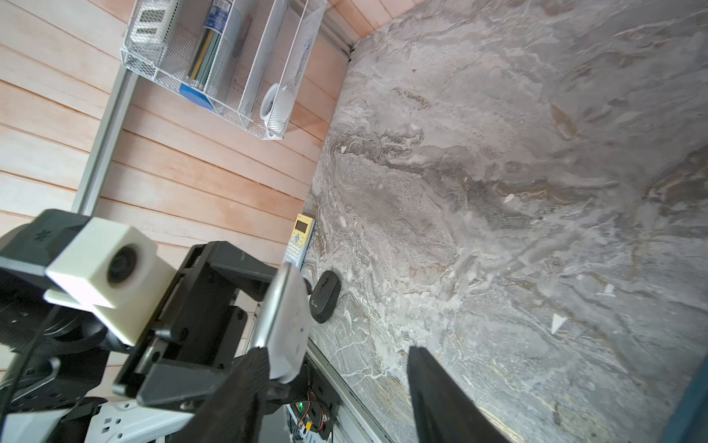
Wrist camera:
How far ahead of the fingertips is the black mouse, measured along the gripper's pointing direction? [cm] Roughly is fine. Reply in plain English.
In the gripper's forward direction, the gap from the tips to the black mouse measures 31cm.
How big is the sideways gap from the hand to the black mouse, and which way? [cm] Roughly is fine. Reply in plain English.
The TCP must translate sideways to align with the black mouse, by 3cm left.
